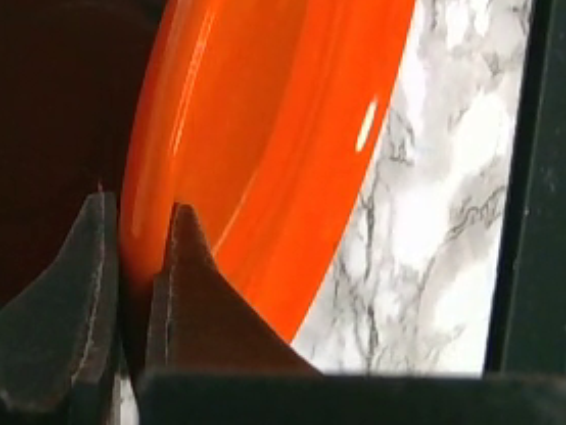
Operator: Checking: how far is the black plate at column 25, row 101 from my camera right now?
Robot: Approximately 230 mm.
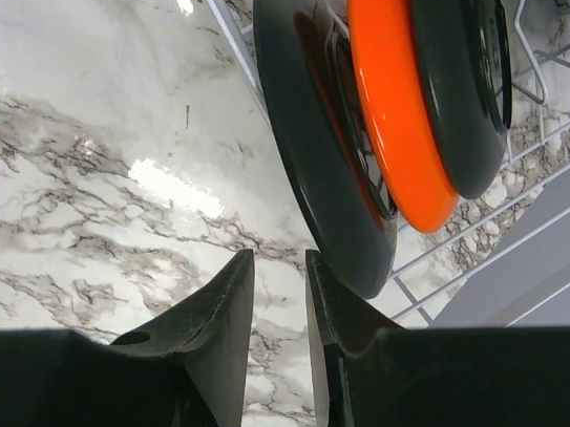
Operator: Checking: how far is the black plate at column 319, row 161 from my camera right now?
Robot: Approximately 133 mm.
